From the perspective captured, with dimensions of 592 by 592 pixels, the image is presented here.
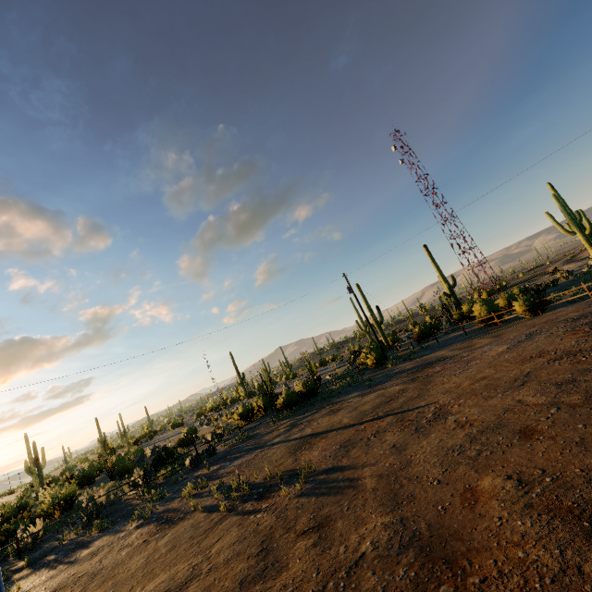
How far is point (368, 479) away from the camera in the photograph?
651 cm

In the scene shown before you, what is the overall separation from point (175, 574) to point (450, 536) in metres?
5.63

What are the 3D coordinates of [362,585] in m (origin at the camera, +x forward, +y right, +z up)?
(3.83, 0.86, -3.75)

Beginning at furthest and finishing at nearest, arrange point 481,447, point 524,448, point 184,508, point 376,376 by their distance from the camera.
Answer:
point 376,376, point 184,508, point 481,447, point 524,448

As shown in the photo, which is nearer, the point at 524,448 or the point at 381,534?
the point at 381,534

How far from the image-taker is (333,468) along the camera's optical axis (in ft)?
26.0

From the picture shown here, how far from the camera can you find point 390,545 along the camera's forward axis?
4.29 meters

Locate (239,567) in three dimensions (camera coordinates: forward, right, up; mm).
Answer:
(5344, -1027, -4901)

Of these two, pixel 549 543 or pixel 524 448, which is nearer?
pixel 549 543

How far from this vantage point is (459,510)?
14.4 feet

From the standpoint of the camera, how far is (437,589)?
3.31 meters

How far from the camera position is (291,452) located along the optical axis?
11.1 metres

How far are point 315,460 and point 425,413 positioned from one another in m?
3.64

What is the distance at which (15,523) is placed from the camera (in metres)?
17.3

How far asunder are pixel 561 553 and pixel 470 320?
2874cm

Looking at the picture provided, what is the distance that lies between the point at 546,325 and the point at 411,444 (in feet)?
35.0

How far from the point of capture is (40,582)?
9000mm

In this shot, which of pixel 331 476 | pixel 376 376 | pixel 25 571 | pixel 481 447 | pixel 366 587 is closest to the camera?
pixel 366 587

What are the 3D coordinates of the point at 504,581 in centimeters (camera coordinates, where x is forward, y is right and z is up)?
(307, 216, -296)

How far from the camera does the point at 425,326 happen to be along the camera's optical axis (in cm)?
3225

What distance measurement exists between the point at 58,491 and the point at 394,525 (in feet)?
74.6

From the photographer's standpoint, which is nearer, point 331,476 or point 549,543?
point 549,543

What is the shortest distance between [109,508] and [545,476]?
1910 centimetres
